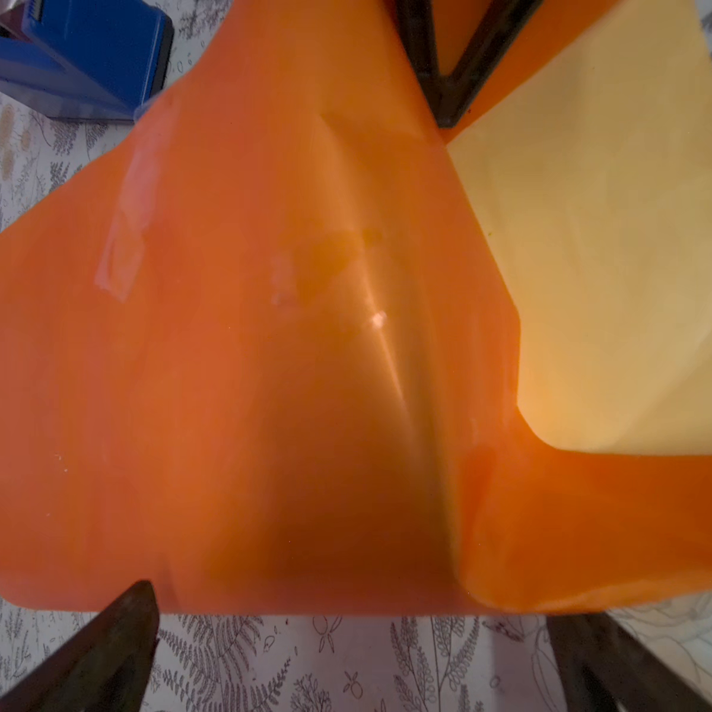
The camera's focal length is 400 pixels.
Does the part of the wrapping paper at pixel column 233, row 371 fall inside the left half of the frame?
Yes
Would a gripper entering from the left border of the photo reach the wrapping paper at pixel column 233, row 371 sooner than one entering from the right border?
Yes
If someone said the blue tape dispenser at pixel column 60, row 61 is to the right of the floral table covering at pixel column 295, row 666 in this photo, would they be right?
No
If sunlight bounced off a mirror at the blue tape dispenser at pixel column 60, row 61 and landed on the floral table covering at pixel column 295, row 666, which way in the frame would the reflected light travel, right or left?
Right
